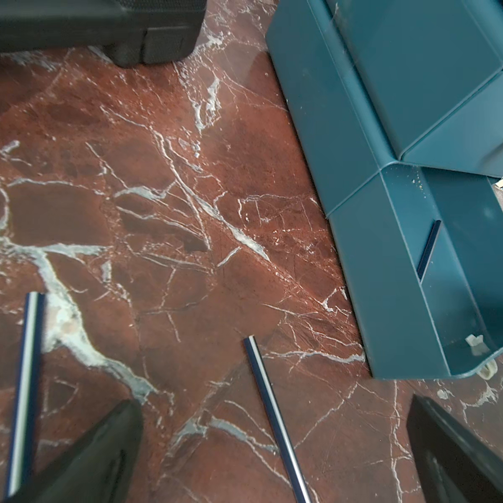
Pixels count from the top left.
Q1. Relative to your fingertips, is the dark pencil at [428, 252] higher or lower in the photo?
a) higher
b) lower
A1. a) higher

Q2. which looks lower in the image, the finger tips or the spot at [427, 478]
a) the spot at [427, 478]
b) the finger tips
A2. a) the spot at [427, 478]

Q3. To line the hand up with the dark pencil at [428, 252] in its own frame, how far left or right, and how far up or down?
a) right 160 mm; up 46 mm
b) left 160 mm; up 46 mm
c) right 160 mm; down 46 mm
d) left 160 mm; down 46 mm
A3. c) right 160 mm; down 46 mm

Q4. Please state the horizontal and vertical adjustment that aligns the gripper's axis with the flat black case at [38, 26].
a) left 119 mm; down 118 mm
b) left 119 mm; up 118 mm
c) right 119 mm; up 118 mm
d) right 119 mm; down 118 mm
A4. b) left 119 mm; up 118 mm

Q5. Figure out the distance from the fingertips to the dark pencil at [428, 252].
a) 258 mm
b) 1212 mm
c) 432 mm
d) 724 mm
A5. a) 258 mm

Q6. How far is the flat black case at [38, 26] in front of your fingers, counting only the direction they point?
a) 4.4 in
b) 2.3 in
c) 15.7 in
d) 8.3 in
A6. a) 4.4 in

